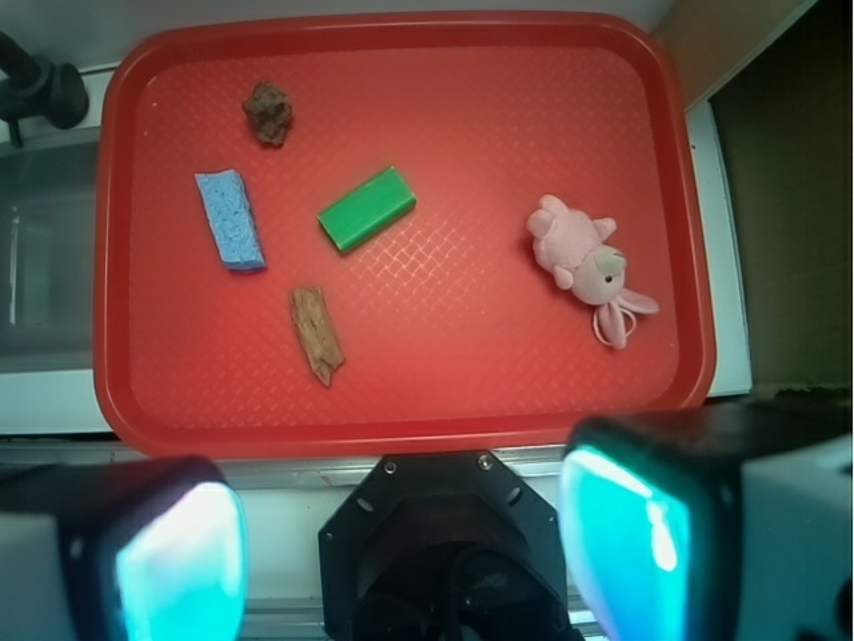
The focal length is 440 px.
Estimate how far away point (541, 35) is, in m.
0.31
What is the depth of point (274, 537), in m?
0.30
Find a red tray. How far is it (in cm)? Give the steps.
Pixel: (400, 434)
Opposite edges: (96, 247), (694, 220)
Apparent size = √((694 − 96)² + (247 − 220)²) = 599 px
Actual size ≈ 41.2 cm
Distance from the camera = focal length × actual size / apparent size = 440 × 41.2 / 599 = 30.3 cm
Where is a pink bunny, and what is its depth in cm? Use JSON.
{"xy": [583, 254], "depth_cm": 28.0}
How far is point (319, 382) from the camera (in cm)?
29.6
